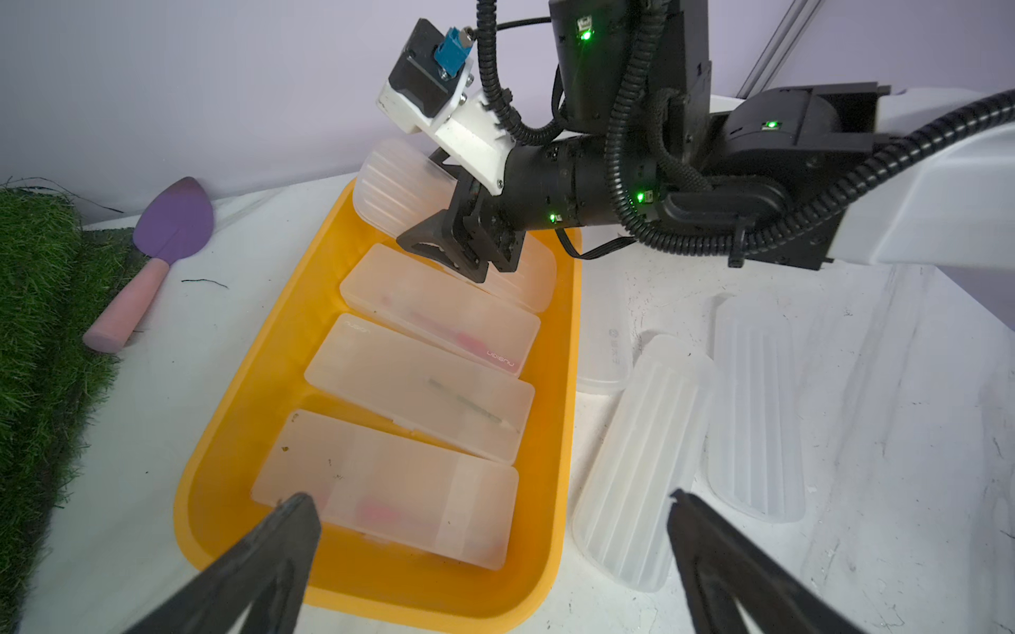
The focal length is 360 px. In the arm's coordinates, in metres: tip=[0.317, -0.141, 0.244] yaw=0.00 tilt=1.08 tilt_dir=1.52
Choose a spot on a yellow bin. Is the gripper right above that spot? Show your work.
Yellow bin: at (389, 582)
Where the gripper would land: (475, 553)
Error right in the picture ≈ -0.055 m
Error up in the picture ≈ -0.016 m
Picture right, in the arm's axes = (cos(yaw), sin(yaw)) = (cos(0.00), sin(0.00)) = (1.000, 0.000)
Picture up, in the arm's axes = (-sin(yaw), cos(yaw)) = (0.000, 1.000)
Move = error right * picture right + error up * picture up = -0.055 * (1.000, 0.000) + (-0.016) * (0.000, 1.000) = (-0.055, -0.016) m
Target = tip + move = (0.317, -0.141) + (-0.055, -0.016) = (0.262, -0.157) m
Distance to move = sqrt((-0.055)^2 + (-0.016)^2) = 0.057 m
Lined up (within 0.02 m)? 0.057 >= 0.02, so no
